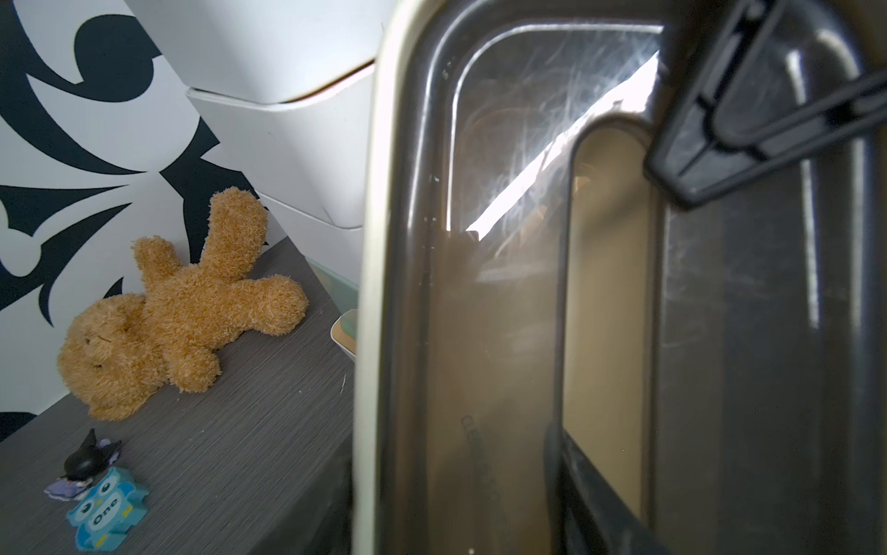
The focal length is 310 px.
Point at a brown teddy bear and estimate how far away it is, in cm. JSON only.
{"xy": [140, 342], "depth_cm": 39.1}
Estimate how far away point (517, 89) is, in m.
0.081
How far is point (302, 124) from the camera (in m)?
0.124
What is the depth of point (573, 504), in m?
0.072
